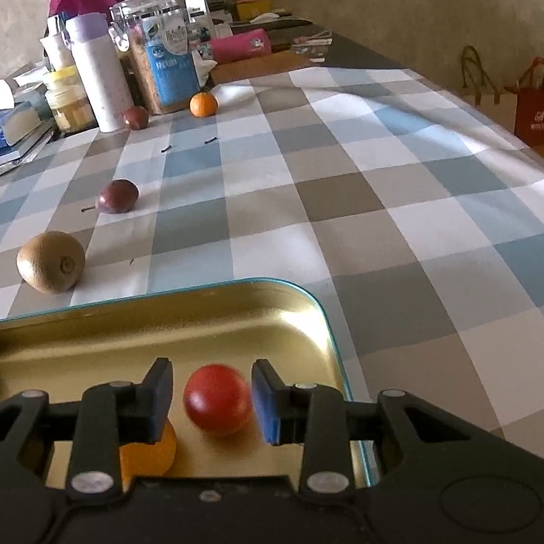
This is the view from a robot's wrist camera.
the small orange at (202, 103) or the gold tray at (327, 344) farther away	small orange
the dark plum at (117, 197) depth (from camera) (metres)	0.37
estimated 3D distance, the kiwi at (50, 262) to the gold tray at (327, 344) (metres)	0.21
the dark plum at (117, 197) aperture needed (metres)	0.04
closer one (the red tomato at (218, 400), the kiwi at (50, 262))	red tomato
